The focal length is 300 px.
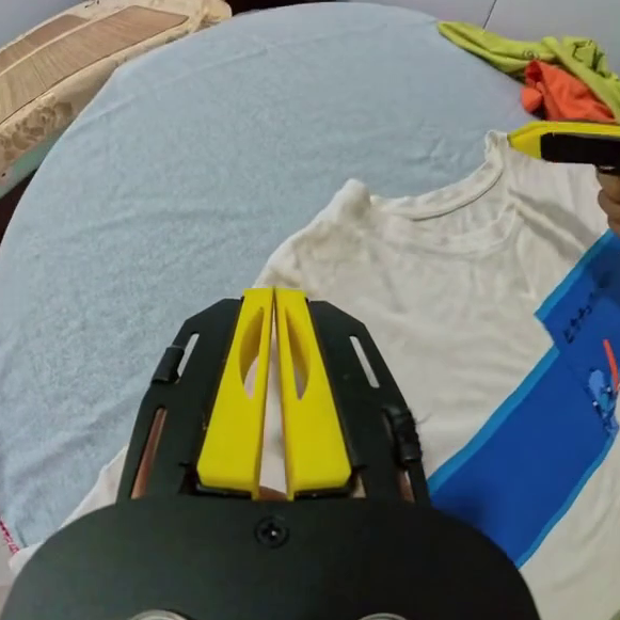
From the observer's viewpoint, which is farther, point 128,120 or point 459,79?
point 459,79

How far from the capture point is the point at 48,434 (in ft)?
0.517

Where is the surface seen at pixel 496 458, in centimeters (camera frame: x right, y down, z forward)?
(14.7, 11.4, 19.4)

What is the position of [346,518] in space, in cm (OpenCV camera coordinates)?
(0.8, 4.0, 5.1)

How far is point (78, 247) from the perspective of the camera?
207 mm

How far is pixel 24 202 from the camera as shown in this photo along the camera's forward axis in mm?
214

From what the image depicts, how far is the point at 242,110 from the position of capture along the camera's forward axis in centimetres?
27.8

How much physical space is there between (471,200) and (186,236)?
0.270m

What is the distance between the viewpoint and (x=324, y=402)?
7.9cm

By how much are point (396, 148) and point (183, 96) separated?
25.4 centimetres

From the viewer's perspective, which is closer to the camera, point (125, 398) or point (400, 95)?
point (125, 398)

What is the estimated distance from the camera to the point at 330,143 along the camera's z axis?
0.273 metres

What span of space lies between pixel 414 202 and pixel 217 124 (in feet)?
0.700

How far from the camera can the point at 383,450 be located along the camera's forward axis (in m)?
0.069

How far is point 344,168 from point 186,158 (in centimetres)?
15.1

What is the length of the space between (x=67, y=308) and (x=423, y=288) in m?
0.284

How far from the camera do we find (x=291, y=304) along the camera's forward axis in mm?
114

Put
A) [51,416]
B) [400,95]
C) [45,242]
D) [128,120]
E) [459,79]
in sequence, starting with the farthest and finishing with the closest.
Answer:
[459,79], [400,95], [128,120], [45,242], [51,416]

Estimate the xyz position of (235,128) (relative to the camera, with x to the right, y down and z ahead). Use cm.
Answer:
(-7.2, -18.6, 26.7)

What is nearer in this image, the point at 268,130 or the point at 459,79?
the point at 268,130

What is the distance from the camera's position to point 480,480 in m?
0.187

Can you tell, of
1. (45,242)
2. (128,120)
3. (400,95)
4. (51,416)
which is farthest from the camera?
(400,95)

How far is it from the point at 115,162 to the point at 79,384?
21.7cm
